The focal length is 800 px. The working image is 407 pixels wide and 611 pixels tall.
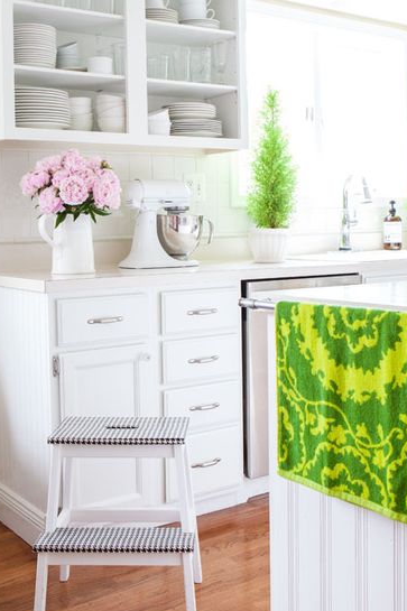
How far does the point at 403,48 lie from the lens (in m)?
4.72

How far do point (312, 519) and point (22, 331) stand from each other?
1438 millimetres

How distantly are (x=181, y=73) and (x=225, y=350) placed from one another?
123 cm

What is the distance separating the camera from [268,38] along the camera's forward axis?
413 centimetres

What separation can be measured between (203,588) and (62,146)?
178cm

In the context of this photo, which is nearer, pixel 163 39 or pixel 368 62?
pixel 163 39

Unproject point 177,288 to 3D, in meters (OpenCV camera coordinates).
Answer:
(-0.10, -0.06, 2.96)

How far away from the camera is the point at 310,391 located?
1.70 meters

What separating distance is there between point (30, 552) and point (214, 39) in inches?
88.9

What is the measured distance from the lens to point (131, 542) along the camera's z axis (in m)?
2.13

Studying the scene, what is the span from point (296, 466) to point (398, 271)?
1997 mm

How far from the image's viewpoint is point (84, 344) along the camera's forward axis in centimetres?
275

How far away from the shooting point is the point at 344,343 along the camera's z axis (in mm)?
1596

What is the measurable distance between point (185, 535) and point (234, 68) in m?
2.11

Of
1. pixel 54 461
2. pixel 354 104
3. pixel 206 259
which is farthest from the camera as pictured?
pixel 354 104

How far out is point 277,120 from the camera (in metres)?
3.66

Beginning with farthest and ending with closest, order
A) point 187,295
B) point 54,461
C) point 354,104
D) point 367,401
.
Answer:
point 354,104, point 187,295, point 54,461, point 367,401

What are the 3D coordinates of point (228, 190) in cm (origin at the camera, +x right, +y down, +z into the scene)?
(12, -57, 390)

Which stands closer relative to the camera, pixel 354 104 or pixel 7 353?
pixel 7 353

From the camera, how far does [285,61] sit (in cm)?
420

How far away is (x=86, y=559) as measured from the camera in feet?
6.97

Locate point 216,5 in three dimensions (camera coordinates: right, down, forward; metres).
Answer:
(0.06, -1.37, 3.53)
